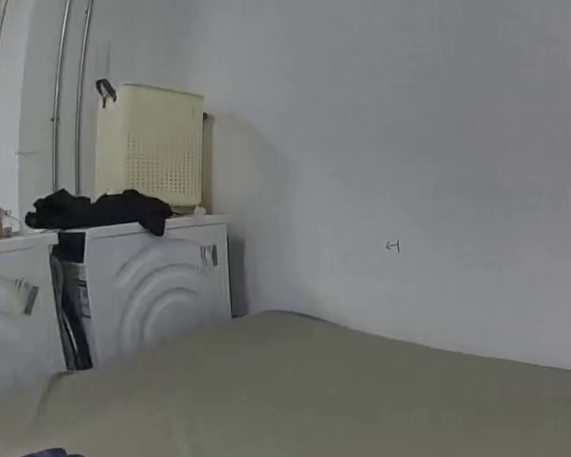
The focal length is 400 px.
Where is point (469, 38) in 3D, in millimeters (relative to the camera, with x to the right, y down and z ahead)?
(502, -574, 1019)

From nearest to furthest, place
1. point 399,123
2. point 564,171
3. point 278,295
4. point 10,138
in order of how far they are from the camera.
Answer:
point 564,171
point 399,123
point 278,295
point 10,138

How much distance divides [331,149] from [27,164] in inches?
54.02

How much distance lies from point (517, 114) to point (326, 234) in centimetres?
70.9

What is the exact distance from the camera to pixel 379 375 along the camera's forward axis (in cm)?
83.6

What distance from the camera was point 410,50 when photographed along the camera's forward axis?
3.738 ft

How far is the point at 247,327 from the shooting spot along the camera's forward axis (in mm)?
1211

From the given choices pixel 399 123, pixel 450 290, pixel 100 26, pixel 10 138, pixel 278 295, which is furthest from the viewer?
pixel 100 26

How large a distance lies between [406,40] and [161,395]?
1178 millimetres

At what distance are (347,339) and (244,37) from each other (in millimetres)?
1263

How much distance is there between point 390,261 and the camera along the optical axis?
1199 mm

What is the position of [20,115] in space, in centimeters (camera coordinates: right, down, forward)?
(-121.6, -56.9, 159.5)

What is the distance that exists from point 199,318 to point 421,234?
782 mm

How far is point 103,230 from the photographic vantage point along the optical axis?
1.075m

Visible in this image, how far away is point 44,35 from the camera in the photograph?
1.630 meters

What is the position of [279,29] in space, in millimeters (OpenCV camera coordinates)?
(-41, -773, 1464)

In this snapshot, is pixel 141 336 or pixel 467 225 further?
pixel 141 336

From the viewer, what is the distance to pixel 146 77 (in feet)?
6.710

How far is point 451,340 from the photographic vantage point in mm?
1067

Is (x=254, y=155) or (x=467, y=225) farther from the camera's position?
(x=254, y=155)

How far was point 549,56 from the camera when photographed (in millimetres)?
876

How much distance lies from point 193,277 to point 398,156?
766 mm

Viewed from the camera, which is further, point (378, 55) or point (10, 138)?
point (10, 138)
